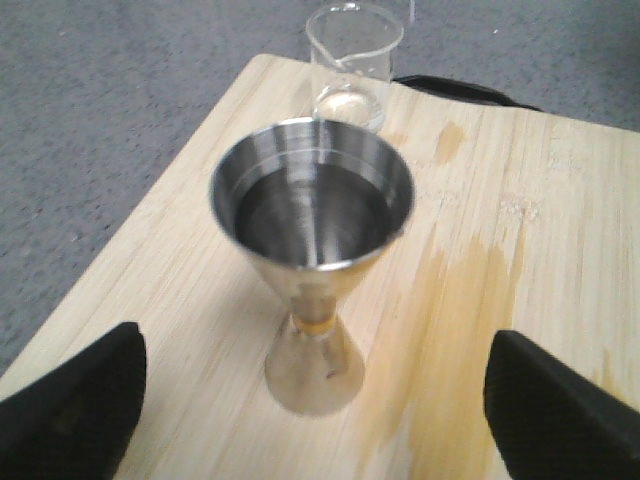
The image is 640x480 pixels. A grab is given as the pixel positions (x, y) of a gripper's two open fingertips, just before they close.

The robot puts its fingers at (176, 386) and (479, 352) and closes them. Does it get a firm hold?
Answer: No

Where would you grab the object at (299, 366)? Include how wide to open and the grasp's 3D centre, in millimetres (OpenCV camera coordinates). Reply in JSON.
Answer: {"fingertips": [[183, 254], [441, 251]], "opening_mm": 70, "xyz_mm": [-2, 9, 135]}

